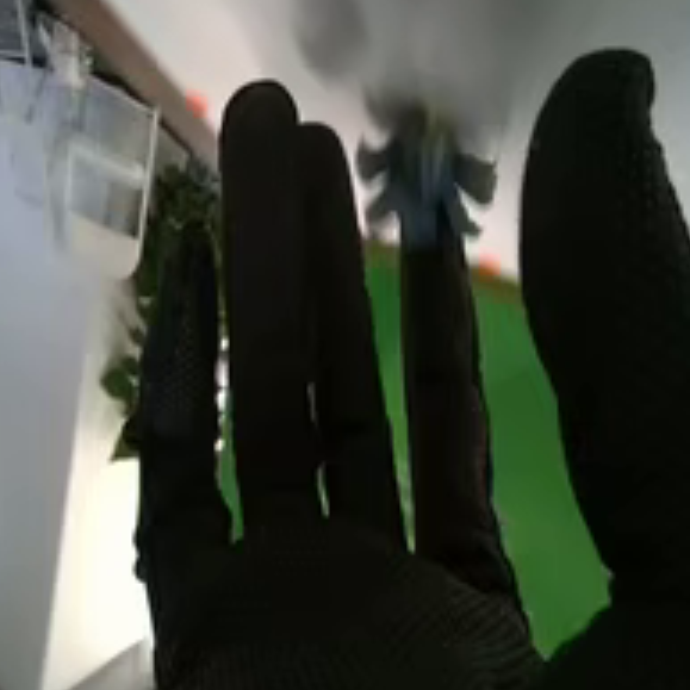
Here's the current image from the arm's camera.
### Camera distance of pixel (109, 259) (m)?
~2.06 m

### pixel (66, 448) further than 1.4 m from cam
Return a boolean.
True

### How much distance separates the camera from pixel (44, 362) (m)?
~2.19 m

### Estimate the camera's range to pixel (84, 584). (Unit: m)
~2.40 m

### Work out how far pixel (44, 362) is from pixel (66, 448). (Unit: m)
~0.30 m

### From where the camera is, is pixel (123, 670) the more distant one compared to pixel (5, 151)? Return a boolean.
True

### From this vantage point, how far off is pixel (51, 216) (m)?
~2.14 m

